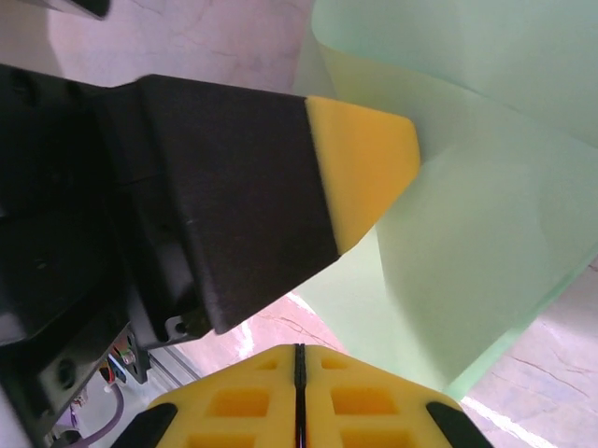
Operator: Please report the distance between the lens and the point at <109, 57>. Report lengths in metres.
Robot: Approximately 0.203 metres
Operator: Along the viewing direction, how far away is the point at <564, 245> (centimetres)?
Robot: Approximately 8.8 centimetres
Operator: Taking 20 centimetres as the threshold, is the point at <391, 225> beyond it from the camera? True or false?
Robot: False
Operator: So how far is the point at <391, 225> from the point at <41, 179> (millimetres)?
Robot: Approximately 94 millimetres
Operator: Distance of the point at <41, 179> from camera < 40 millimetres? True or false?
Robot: False
